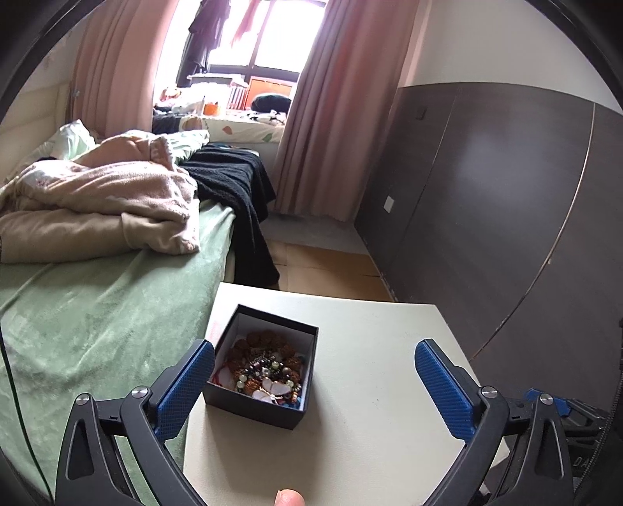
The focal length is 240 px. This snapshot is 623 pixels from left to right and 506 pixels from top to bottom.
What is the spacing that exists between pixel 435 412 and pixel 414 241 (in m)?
0.95

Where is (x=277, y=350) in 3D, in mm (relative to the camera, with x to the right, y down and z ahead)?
(-44, 96, 276)

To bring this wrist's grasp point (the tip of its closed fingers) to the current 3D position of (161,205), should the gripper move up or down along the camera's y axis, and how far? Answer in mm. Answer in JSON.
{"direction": "up", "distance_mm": 165}

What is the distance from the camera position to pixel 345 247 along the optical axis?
1550mm

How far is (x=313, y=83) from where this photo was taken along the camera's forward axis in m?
1.13

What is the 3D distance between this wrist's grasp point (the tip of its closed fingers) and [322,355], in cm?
20.4

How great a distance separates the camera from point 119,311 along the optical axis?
0.866 feet

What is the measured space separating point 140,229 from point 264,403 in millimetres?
368

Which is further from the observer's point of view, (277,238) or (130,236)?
(277,238)

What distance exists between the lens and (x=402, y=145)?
4.053 feet

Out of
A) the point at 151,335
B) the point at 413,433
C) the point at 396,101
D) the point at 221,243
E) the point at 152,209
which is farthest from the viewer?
the point at 396,101

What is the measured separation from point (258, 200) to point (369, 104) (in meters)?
0.98

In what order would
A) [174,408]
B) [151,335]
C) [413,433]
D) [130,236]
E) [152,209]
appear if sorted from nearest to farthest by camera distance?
1. [174,408]
2. [413,433]
3. [151,335]
4. [130,236]
5. [152,209]

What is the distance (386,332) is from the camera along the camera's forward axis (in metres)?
0.38

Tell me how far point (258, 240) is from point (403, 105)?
1.30 metres

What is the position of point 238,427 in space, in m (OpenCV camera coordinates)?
(-0.079, 0.165, 0.204)

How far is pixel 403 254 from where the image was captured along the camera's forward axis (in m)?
1.18

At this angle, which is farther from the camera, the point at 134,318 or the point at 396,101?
the point at 396,101

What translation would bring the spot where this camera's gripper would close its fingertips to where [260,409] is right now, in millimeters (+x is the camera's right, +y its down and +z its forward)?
(-50, 97, 66)

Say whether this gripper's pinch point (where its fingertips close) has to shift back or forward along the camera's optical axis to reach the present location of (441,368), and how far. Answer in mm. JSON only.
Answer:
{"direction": "back", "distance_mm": 50}

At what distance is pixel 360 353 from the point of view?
33.4 centimetres

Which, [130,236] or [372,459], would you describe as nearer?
[372,459]

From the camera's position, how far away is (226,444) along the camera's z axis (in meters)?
0.18

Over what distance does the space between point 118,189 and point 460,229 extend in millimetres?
1071

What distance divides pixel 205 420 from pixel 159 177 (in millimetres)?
480

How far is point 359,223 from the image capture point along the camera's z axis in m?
1.76

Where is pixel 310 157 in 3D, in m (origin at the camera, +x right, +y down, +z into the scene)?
(-0.021, -0.739, 1.438)
